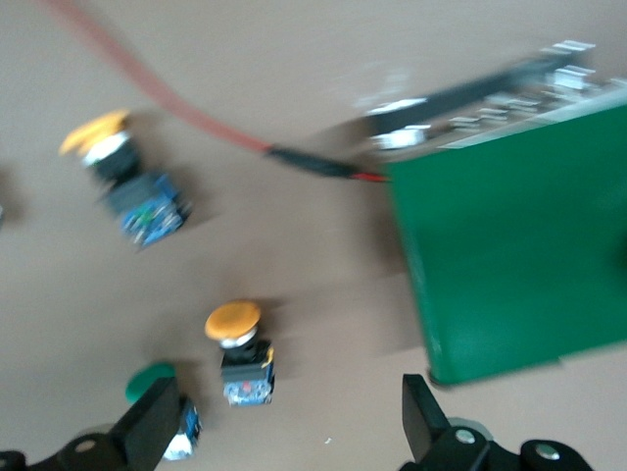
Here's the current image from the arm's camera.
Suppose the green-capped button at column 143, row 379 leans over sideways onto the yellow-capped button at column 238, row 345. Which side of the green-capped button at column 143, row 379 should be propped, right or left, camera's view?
right
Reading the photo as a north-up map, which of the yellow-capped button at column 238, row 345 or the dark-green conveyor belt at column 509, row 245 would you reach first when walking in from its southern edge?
the yellow-capped button
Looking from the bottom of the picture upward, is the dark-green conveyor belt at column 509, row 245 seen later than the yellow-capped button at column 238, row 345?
yes
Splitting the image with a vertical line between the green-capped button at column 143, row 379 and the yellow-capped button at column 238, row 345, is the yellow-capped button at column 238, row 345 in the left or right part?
right
